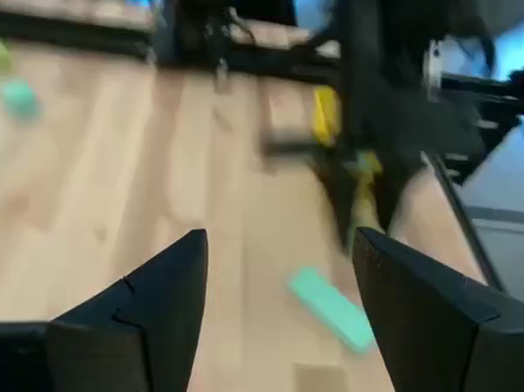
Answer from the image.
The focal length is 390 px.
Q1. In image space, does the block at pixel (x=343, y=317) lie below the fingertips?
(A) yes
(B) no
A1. A

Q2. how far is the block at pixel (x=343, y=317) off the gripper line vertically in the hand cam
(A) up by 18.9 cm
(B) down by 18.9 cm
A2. B

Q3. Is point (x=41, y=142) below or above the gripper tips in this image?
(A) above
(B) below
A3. A

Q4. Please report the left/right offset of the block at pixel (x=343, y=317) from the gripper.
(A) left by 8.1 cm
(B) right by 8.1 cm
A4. B

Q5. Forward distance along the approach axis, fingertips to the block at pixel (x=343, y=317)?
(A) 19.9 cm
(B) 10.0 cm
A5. A

